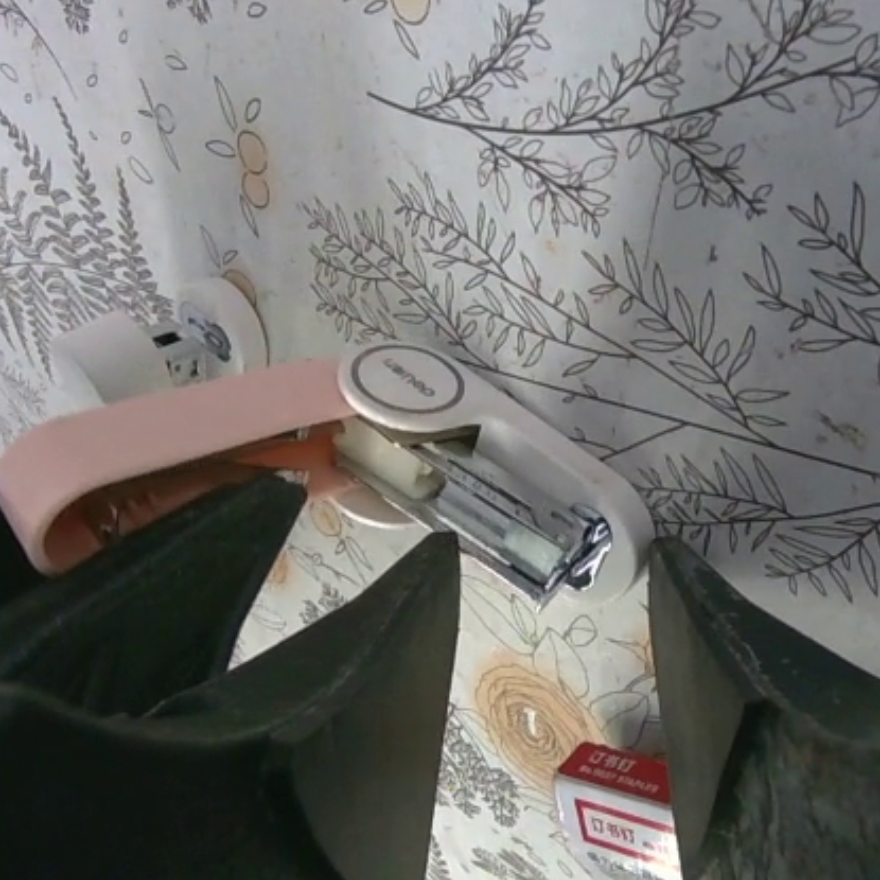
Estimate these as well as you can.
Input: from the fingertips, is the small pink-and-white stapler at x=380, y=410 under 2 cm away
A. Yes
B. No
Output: B
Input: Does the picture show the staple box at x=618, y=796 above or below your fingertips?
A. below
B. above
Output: A
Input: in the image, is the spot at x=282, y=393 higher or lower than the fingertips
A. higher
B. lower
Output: A
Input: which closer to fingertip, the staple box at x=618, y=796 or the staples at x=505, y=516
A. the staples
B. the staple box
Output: A
